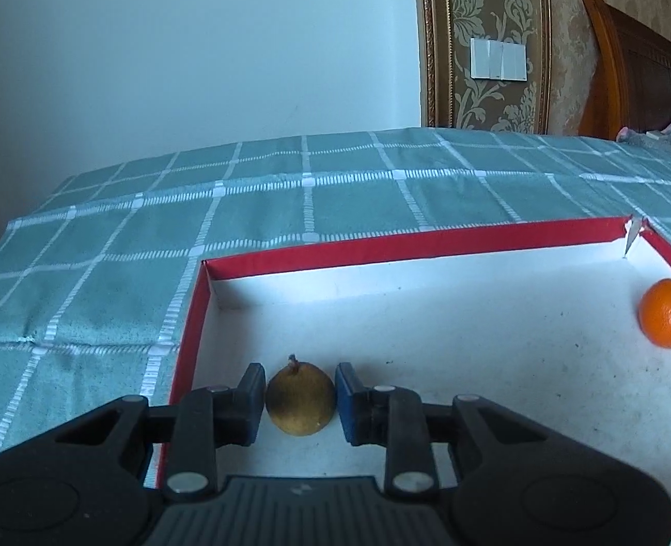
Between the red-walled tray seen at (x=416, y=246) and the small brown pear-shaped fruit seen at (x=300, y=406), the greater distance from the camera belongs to the red-walled tray.
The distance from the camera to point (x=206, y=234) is 0.30 m.
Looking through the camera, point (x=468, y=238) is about 0.23 m away.
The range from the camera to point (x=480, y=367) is 0.18 m.
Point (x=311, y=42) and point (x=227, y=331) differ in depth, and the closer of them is point (x=227, y=331).
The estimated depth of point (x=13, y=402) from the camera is 0.16 m.
